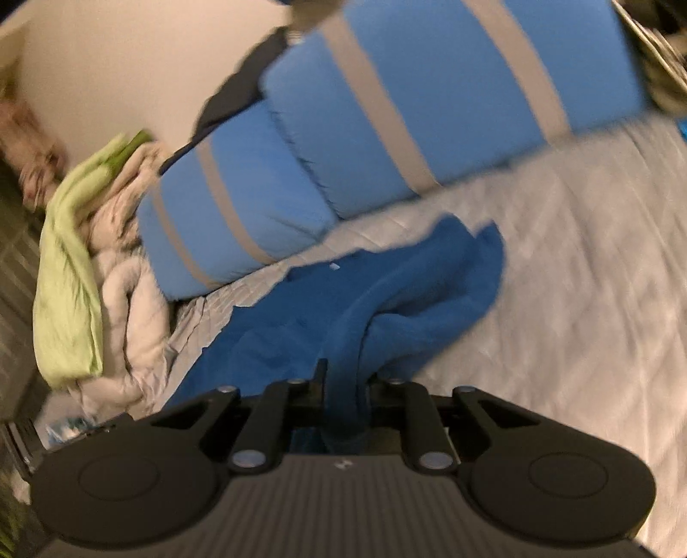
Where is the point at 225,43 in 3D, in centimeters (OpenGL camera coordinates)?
(-31.8, 67.9, -64.9)

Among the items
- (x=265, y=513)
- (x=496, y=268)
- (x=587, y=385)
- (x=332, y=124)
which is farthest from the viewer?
(x=332, y=124)

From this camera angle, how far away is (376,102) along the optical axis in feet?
1.340

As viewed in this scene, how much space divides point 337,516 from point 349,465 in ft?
0.046

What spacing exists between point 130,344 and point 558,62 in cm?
104.8

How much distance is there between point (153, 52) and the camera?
0.685m

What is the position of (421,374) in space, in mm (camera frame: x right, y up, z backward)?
(69, -71, -264)

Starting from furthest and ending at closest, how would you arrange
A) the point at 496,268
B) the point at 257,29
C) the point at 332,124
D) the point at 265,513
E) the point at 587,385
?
1. the point at 257,29
2. the point at 332,124
3. the point at 496,268
4. the point at 587,385
5. the point at 265,513

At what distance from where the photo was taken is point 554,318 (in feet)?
0.713

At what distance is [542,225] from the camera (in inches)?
11.16

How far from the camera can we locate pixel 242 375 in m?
0.380

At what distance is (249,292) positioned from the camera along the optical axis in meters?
0.673

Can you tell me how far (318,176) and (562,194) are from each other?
1.282 feet

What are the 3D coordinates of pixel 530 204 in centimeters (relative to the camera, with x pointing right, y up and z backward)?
(21.1, 9.6, -30.7)

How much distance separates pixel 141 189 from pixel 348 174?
0.713 m

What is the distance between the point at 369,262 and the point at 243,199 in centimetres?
32.7

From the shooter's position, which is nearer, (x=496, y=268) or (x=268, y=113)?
(x=496, y=268)

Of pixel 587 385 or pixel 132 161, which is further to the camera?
pixel 132 161

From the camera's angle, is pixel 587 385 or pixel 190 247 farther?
pixel 190 247

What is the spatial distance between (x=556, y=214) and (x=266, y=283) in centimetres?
53.6

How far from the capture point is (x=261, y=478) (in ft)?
0.168

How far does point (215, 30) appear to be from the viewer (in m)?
0.617

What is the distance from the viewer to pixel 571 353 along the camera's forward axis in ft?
0.613
